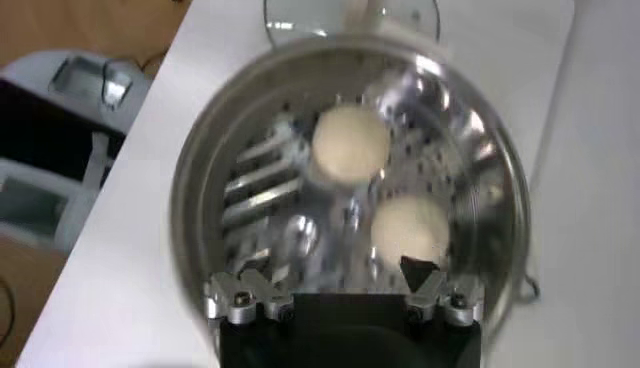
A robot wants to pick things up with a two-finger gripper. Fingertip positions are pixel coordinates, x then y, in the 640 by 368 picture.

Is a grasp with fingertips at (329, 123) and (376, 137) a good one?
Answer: No

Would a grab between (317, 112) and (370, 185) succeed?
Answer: Yes

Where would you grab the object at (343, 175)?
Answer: [[314, 114], [380, 177]]

